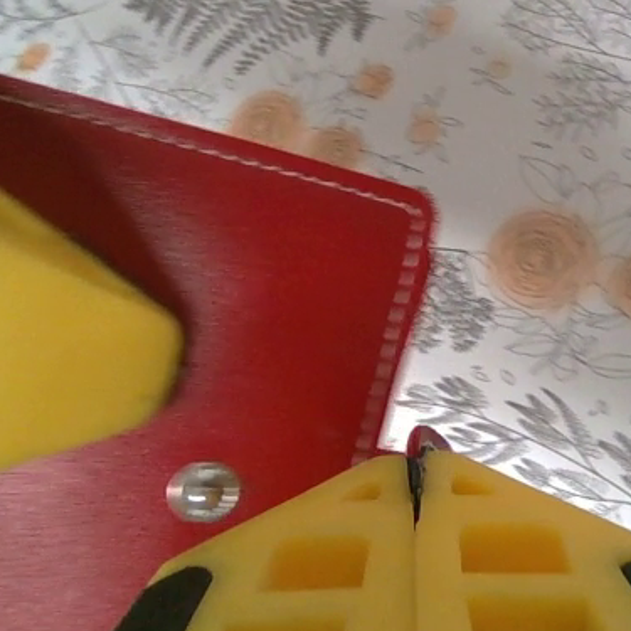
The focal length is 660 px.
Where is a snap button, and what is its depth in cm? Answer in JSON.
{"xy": [202, 488], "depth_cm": 9.4}
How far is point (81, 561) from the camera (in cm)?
9.2
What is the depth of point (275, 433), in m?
0.096
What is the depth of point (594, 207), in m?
0.254
